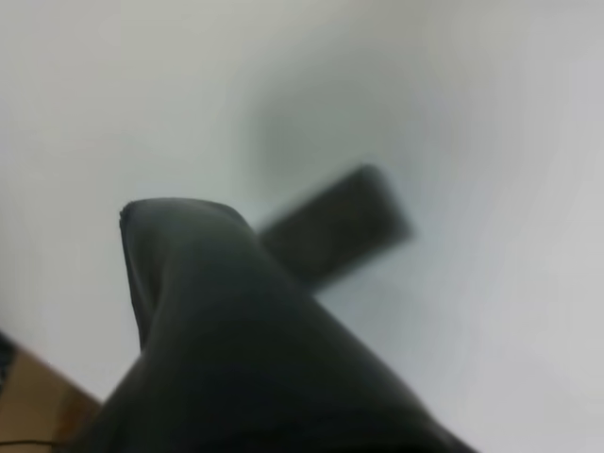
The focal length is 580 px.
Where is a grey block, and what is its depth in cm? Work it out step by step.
Location: (340, 227)
Endpoints: (315, 196), (356, 267)
Span in pixels = √((356 − 315)² + (267 − 196)²) = 82 px
True span ≈ 5.6 cm
Distance = focal length × true span ÷ span in pixels = 580 × 5.6 ÷ 82 = 39.6 cm
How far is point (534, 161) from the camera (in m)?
0.326
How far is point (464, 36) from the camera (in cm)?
34.7
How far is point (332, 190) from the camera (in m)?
0.382
